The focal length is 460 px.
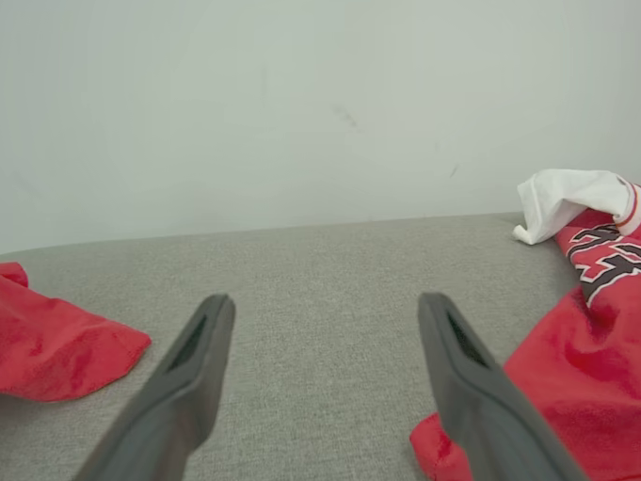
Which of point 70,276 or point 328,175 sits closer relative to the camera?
point 70,276

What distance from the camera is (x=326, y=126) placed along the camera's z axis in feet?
2.090

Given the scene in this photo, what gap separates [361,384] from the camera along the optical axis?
0.846 feet

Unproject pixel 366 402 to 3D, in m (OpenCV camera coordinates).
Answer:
(0.026, 0.089, 0.247)

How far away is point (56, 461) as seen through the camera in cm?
21.9

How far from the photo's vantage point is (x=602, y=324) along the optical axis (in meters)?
0.267

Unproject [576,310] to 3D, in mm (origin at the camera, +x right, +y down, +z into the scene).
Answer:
(165, 45, 293)

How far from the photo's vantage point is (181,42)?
573 mm

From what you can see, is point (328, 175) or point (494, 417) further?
point (328, 175)

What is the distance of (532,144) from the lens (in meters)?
0.687

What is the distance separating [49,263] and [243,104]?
314mm

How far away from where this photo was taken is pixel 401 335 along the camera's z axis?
0.966ft

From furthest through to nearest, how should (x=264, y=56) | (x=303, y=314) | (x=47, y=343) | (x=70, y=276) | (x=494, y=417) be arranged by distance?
(x=264, y=56) > (x=70, y=276) > (x=303, y=314) > (x=47, y=343) > (x=494, y=417)

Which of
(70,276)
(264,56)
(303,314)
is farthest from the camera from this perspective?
(264,56)

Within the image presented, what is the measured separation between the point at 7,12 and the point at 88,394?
50.6 centimetres

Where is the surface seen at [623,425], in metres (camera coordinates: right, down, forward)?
(0.145, 0.088, 0.212)

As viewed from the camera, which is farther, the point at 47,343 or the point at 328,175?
the point at 328,175

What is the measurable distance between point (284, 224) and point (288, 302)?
1.180 feet

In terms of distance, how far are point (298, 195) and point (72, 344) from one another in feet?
1.470

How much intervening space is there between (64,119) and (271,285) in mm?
416

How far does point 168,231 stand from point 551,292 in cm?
51.2

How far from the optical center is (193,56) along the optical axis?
58.1cm

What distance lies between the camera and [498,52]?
2.060ft
